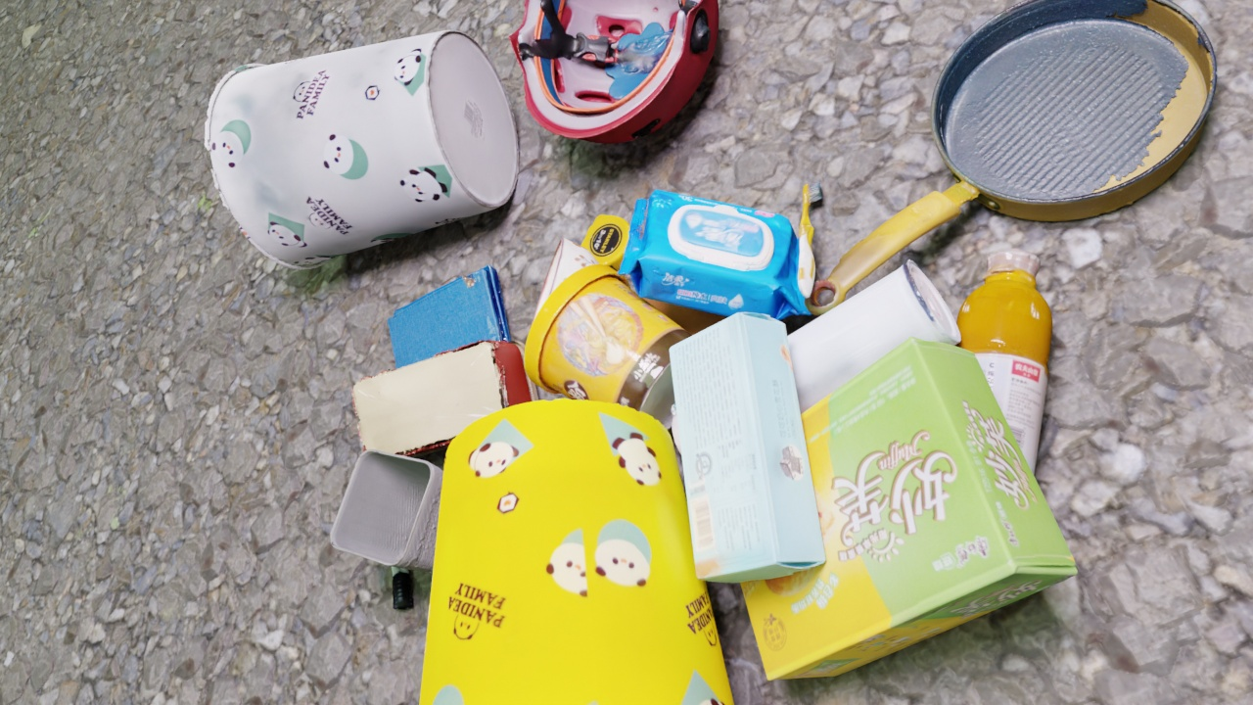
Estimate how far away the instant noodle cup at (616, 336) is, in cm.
74.3
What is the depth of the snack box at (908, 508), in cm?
60.1
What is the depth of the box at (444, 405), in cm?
85.5
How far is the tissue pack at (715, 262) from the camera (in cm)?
72.9
